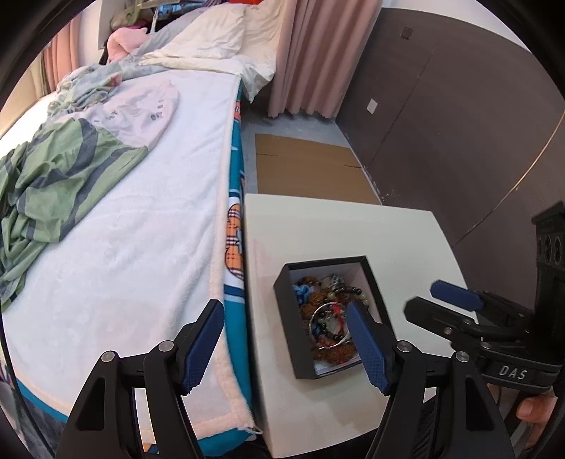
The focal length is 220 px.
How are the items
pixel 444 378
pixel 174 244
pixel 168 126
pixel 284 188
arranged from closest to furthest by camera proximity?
1. pixel 444 378
2. pixel 174 244
3. pixel 168 126
4. pixel 284 188

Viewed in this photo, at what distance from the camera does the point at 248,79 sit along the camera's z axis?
2.535ft

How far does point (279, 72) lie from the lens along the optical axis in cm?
103.0

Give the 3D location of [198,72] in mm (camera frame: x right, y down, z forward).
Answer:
(-384, -778, 688)

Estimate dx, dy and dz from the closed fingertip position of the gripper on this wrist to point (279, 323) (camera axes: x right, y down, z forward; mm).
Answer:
(-5, 55, 109)

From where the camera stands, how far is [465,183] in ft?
1.98

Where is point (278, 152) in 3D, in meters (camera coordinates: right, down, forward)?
(-0.033, -0.542, 1.187)

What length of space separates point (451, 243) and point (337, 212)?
2.223 feet

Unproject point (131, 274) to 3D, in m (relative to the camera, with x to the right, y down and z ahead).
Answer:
(-0.189, 0.036, 0.219)

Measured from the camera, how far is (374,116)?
1133 millimetres

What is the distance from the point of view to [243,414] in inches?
6.65

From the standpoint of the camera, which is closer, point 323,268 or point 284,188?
point 323,268

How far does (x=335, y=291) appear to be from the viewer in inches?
9.24

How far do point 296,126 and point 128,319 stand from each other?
62.61 inches

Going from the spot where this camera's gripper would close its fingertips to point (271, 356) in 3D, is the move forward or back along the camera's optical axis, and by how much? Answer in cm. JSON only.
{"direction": "forward", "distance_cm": 8.6}

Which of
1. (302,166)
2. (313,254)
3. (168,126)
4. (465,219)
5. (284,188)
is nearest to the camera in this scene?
(313,254)

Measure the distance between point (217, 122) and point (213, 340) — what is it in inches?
20.12

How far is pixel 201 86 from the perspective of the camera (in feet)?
1.92

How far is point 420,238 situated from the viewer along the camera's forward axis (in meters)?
0.38

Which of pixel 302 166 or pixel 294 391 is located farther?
pixel 302 166

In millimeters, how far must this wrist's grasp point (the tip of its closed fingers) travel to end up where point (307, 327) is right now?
110

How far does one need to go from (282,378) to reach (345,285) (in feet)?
0.43

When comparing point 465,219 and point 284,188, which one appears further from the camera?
point 284,188

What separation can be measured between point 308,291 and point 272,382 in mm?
113

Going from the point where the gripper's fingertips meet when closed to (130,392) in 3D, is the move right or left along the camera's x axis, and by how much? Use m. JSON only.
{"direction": "left", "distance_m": 0.061}

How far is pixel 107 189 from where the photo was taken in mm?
268

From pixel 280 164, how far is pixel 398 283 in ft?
3.20
